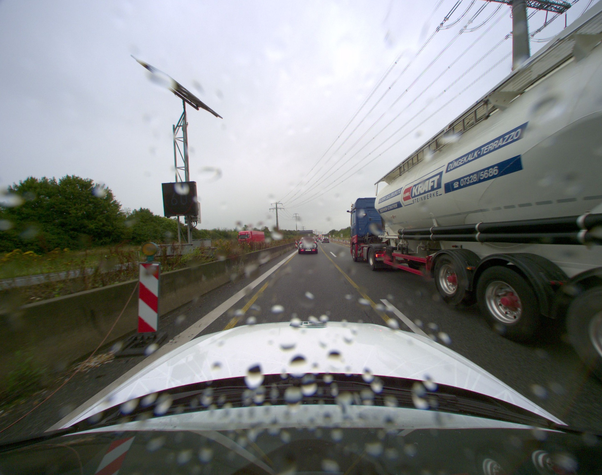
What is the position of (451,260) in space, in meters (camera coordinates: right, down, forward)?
(2.90, 0.47, 4.47)

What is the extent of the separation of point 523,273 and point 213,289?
6.72m

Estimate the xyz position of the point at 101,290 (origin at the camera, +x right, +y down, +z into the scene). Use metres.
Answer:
(-3.03, 0.79, 3.35)

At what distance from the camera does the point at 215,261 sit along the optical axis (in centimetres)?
730

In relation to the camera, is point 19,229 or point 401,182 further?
point 19,229

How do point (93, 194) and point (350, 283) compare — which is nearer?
point (350, 283)

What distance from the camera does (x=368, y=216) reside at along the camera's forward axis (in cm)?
1267

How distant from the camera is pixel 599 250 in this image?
2.62 meters

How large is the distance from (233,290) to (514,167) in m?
6.57

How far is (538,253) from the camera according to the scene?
3.31 meters

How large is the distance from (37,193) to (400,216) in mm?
46646

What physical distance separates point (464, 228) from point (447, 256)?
0.71 m

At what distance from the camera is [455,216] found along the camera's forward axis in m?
4.58

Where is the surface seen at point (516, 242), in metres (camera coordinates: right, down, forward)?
(3.12, 0.10, 3.34)

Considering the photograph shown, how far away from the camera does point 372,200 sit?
12.8m

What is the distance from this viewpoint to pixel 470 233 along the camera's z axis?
4.05 m

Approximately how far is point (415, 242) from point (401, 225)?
661mm

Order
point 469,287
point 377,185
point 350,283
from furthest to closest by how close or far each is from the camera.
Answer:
1. point 377,185
2. point 350,283
3. point 469,287

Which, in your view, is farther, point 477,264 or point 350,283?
point 350,283

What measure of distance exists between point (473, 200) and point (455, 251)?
3.16ft

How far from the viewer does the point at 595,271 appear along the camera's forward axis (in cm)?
266

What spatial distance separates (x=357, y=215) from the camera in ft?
41.8

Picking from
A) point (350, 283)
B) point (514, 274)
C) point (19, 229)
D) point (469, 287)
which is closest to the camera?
point (514, 274)
